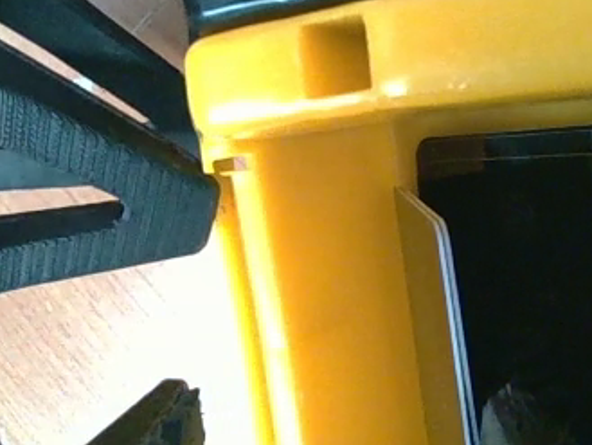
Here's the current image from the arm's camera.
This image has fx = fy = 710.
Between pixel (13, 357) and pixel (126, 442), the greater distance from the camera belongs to pixel (13, 357).
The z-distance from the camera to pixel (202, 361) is 0.187 m.
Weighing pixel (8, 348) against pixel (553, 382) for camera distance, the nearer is pixel (553, 382).
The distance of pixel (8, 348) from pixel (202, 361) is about 0.080 m.
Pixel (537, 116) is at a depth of 0.109 m.
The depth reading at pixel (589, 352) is 0.116 m.
